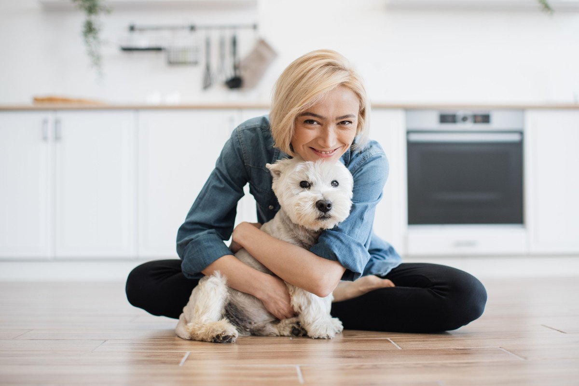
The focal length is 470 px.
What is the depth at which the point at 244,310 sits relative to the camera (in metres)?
1.47

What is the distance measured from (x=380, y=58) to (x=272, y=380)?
129 inches

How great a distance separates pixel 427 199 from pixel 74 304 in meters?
2.21

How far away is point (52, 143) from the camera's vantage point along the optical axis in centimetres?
313

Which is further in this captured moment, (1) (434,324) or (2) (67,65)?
(2) (67,65)

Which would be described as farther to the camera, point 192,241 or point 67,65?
point 67,65

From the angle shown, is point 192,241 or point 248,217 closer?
point 192,241

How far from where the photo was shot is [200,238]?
1478 mm

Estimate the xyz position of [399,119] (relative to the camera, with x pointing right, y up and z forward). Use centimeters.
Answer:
(73, 49, 315)

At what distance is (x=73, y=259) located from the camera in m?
3.11

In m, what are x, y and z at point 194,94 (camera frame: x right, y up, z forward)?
(-0.76, 0.78, 3.77)

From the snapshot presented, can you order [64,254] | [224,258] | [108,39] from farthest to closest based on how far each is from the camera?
[108,39], [64,254], [224,258]

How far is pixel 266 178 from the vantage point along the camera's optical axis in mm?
1611

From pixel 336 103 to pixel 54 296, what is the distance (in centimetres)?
191

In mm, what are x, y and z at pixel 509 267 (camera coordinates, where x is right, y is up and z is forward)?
(1489, -505, 3213)

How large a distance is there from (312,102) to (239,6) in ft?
9.02

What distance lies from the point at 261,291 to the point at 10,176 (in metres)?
2.47

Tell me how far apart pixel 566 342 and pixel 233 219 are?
3.59ft

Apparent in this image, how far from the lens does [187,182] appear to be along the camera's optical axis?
3121 millimetres

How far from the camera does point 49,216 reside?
3107mm

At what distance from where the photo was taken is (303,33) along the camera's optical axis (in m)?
3.80

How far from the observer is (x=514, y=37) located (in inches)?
151

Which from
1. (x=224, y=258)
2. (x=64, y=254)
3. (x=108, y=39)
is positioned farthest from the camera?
(x=108, y=39)
